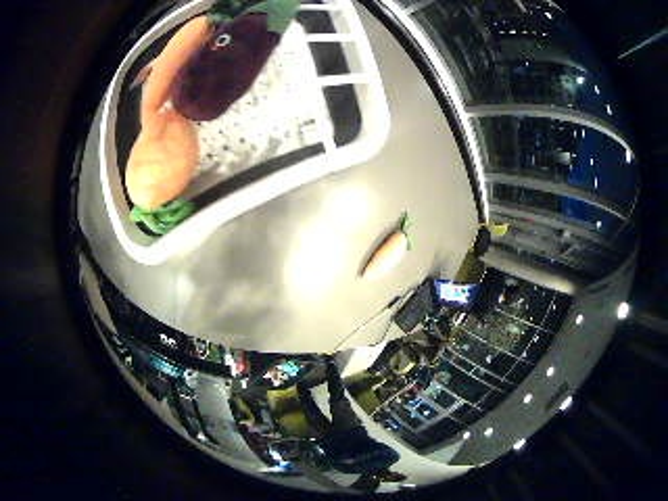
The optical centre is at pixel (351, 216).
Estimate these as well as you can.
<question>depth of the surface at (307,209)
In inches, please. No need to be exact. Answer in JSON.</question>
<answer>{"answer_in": 11}</answer>
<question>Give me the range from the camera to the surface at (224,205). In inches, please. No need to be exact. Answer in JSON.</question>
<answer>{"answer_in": 5}</answer>
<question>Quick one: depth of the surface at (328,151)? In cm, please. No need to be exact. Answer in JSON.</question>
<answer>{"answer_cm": 16}</answer>
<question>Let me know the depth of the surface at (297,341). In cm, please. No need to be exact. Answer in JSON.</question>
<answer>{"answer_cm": 33}</answer>
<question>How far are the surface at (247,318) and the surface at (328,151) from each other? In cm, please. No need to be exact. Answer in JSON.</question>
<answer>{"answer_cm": 38}</answer>
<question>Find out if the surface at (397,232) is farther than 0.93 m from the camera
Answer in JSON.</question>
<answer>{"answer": false}</answer>
